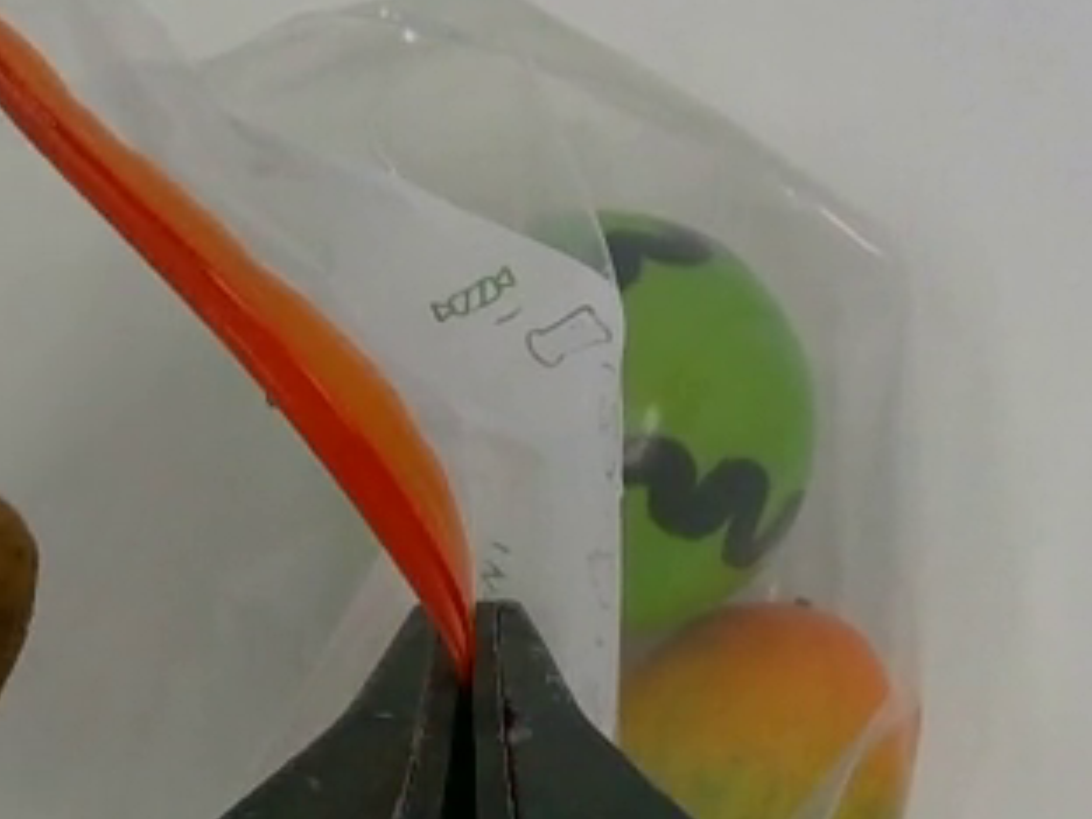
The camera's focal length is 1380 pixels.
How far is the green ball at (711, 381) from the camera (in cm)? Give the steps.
True size ≈ 8.6 cm
Opposite edges: (702, 236), (725, 600)
Size in the image = √((725 − 702)² + (600 − 236)²) = 365 px
Distance from the camera = focal length × true size ÷ size in the image = 1380 × 8.6 ÷ 365 = 32.5 cm
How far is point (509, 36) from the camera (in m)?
0.34
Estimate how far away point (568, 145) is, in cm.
33.4
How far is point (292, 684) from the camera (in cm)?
29.5
